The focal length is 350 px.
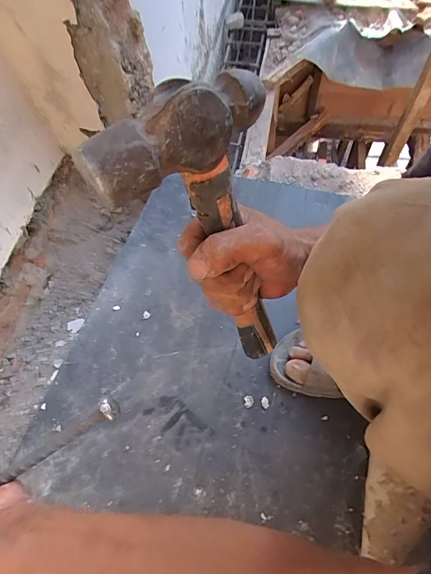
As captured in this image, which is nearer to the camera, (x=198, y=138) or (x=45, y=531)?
(x=198, y=138)

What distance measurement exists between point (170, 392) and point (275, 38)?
1.441 meters

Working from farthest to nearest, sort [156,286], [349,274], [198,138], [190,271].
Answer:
[156,286] → [190,271] → [198,138] → [349,274]

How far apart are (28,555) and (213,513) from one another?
0.930 feet

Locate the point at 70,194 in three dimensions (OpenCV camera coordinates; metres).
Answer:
(-0.319, -0.205, 0.777)

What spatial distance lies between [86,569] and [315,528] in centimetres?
33.8

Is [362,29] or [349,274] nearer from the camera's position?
[349,274]

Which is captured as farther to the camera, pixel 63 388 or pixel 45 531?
pixel 63 388

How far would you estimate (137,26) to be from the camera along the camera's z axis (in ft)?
2.049

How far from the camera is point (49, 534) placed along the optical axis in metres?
0.252

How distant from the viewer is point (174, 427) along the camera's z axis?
52.6cm

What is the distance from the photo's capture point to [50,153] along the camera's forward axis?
67.3 cm

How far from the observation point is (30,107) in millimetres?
601

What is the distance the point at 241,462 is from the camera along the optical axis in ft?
1.634

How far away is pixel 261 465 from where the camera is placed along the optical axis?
49.5 cm

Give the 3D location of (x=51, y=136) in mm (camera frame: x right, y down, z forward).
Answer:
(-308, -282, 660)

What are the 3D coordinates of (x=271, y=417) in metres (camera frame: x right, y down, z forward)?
(0.085, 0.196, 0.531)

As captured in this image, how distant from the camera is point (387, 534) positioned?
0.462 metres

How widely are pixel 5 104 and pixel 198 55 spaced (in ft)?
2.615

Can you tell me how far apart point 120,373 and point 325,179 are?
0.582 meters

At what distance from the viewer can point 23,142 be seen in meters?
0.607

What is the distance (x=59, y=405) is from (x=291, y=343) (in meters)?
0.380

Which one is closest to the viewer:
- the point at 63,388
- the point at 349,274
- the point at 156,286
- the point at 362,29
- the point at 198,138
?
the point at 349,274
